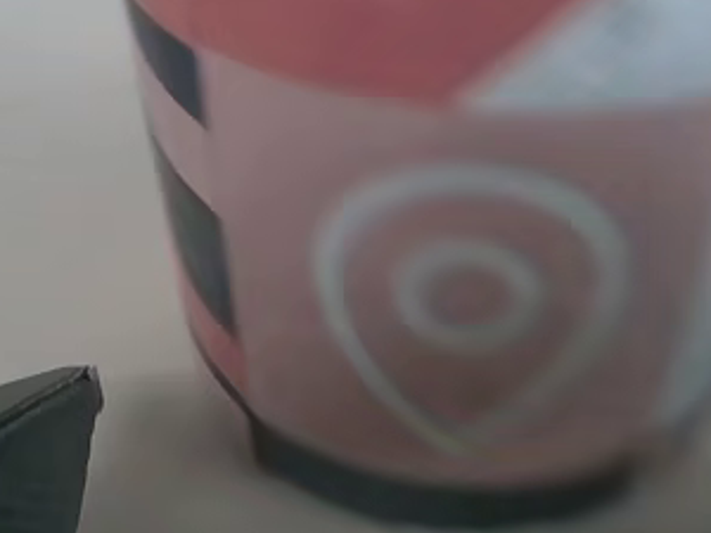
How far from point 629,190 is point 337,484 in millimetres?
43

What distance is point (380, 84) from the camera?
0.069 metres

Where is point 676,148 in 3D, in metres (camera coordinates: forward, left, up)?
(0.072, -0.024, 0.009)

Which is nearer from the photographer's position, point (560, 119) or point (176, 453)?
point (560, 119)

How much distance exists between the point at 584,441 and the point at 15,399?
5.3cm

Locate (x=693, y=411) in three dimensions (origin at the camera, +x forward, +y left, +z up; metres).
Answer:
(0.092, -0.034, -0.014)

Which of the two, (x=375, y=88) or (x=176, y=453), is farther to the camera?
(x=176, y=453)

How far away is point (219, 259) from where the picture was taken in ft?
0.278

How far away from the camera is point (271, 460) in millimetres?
99

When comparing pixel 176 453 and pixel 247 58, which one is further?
pixel 176 453

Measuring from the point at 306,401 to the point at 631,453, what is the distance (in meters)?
0.033

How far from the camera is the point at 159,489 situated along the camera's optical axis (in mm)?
101

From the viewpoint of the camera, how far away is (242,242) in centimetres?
8.1

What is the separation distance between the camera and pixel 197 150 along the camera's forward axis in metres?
0.079

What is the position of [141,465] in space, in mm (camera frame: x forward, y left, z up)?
(104, 24, -23)

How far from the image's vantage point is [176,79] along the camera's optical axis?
0.251 feet

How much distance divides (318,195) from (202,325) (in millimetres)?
26

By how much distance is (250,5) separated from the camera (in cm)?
6.9

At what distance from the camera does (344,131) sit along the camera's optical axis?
7.2cm
